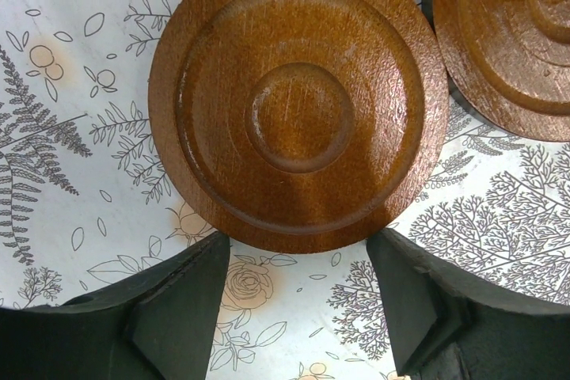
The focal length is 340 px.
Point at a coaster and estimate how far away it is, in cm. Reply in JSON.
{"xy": [298, 93], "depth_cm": 12.0}
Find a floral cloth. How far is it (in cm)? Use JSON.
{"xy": [524, 211], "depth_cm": 14.9}
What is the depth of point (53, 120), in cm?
13.5
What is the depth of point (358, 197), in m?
0.128
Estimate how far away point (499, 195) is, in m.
0.147
